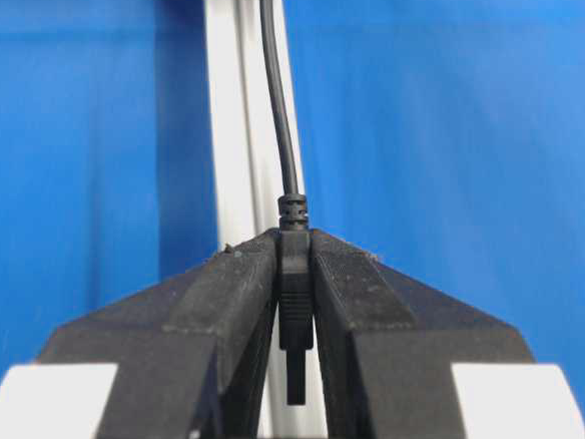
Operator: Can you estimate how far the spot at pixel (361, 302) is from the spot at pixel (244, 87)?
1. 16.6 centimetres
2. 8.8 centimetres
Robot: 1. 16.6 centimetres
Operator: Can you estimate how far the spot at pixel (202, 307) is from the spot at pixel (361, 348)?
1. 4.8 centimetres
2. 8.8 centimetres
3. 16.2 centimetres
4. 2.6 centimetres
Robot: 4. 2.6 centimetres
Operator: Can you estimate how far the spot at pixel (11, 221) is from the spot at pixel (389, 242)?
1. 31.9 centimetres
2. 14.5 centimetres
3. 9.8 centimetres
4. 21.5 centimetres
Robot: 2. 14.5 centimetres
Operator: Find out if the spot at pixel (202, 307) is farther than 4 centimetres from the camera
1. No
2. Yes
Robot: 2. Yes
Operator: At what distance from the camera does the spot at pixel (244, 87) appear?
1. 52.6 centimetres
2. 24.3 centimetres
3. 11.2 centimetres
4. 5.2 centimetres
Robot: 2. 24.3 centimetres
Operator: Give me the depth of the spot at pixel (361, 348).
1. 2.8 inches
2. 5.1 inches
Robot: 1. 2.8 inches
